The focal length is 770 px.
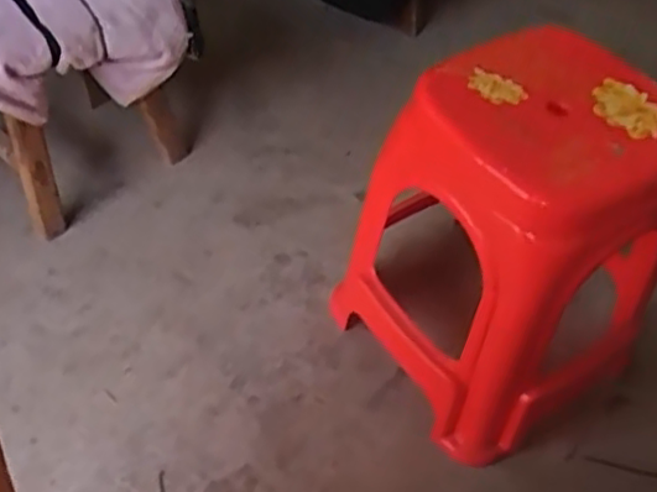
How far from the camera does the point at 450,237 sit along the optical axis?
1287mm

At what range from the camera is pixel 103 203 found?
1.410 metres

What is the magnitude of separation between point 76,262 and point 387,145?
23.45 inches

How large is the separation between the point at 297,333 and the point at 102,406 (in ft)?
1.054

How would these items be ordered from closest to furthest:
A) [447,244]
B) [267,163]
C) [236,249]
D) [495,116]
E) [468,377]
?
[495,116]
[468,377]
[447,244]
[236,249]
[267,163]

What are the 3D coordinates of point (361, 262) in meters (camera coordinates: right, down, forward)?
(0.049, 0.025, 1.134)

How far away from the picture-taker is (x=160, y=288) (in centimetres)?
132.5

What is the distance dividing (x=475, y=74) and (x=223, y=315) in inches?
22.72

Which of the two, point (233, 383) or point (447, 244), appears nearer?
point (233, 383)

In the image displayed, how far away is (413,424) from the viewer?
44.14 inches

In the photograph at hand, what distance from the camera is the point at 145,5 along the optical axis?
1283mm

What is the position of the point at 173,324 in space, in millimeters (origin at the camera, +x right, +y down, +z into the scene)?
(-257, 131, 1282)

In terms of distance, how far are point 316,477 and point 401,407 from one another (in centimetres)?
17.0

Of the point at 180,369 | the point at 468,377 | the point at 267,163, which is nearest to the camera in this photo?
the point at 468,377

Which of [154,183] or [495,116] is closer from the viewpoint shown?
[495,116]

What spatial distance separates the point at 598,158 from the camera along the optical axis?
0.838m

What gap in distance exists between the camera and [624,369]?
1.195m

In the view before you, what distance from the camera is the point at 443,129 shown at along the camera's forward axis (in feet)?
2.873

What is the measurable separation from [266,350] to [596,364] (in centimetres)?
51.3

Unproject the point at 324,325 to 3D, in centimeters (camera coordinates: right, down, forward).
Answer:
(-0.6, 13.0, 124.9)

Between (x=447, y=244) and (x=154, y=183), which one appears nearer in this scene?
(x=447, y=244)

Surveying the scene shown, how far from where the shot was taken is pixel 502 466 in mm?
1078

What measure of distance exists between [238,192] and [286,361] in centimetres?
47.7
